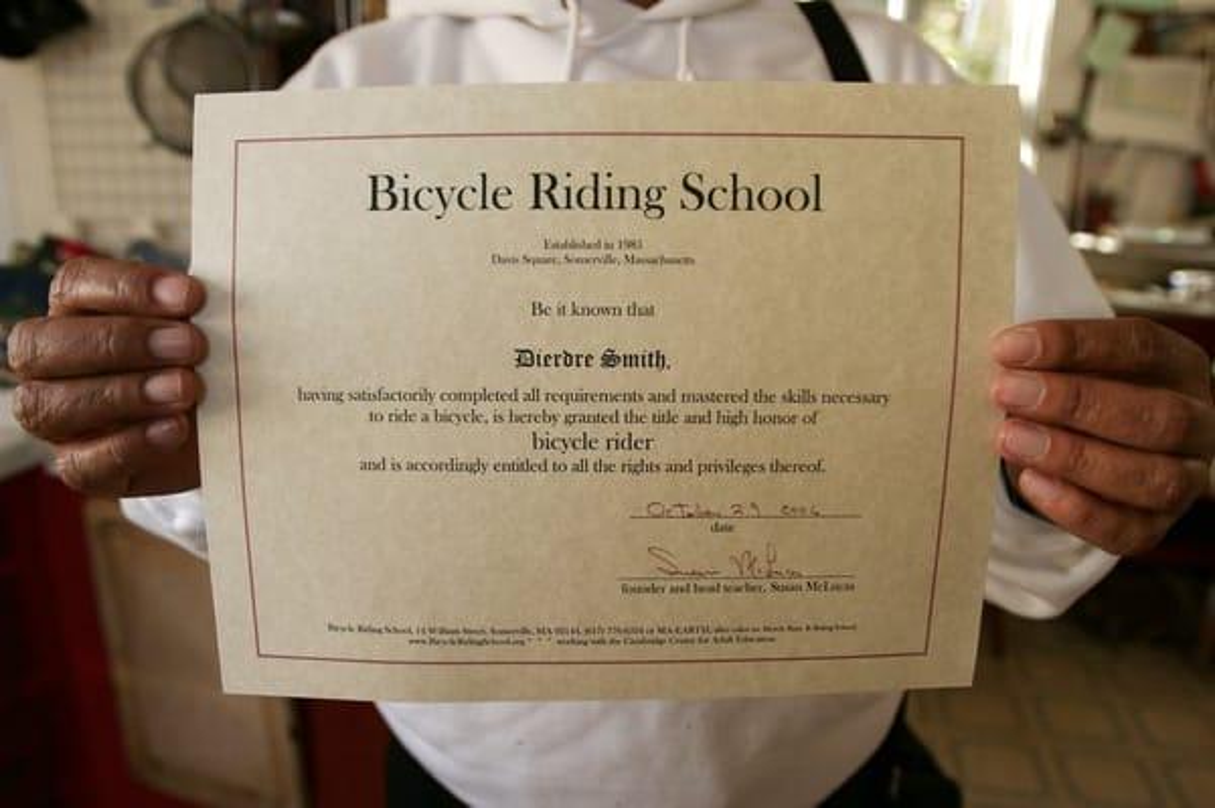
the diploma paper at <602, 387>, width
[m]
Roughly 0.27 m.

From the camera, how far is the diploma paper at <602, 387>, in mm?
Roughly 328 mm.

